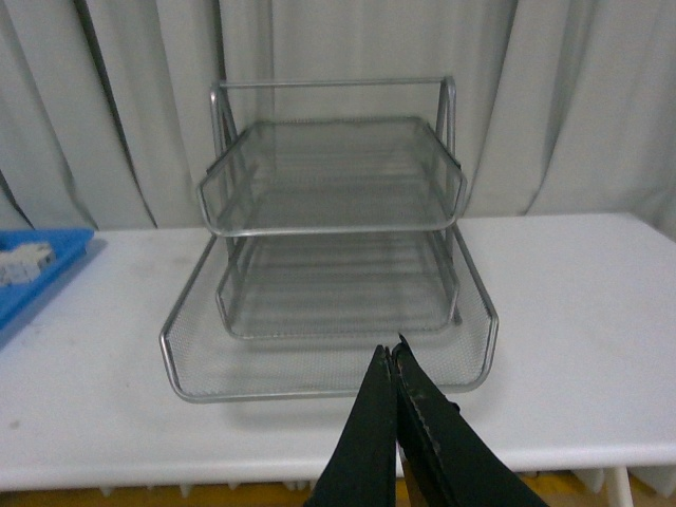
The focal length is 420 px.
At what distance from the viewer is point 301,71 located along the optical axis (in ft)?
2.02

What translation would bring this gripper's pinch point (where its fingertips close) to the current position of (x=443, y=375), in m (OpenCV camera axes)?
(0.076, 0.071, 0.236)

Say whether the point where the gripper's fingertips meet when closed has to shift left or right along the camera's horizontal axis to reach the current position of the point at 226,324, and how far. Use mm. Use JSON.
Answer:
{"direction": "left", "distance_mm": 133}

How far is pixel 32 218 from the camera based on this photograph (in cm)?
70.9

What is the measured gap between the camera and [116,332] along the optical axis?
1.714ft

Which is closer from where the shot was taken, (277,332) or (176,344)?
(176,344)

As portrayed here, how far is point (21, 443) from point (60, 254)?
1.117 ft

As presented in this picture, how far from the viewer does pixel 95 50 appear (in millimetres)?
595

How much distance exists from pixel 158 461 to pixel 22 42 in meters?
0.57

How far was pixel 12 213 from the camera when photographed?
2.318 ft

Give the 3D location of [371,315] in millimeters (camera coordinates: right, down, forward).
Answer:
(41, 71, 529)

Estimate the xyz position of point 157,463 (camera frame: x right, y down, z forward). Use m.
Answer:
(-0.158, 0.179, 0.365)

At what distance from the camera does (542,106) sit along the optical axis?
632mm

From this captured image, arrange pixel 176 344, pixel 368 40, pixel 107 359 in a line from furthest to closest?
1. pixel 368 40
2. pixel 107 359
3. pixel 176 344

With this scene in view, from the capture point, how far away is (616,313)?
52.5 cm

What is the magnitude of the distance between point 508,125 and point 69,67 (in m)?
0.65

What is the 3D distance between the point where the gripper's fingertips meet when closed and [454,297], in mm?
267

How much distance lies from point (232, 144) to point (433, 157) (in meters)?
0.26

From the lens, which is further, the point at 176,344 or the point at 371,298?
the point at 371,298

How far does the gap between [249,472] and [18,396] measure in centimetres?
27.4

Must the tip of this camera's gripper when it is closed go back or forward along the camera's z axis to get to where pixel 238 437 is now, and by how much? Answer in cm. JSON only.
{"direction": "forward", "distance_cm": 28.4}

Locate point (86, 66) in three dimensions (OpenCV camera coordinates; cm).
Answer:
(-35.7, -27.2, 58.9)

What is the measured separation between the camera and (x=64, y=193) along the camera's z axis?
686 mm

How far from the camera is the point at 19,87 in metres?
0.59

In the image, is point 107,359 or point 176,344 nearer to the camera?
point 176,344

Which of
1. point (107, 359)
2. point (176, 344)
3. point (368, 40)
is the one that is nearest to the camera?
point (176, 344)
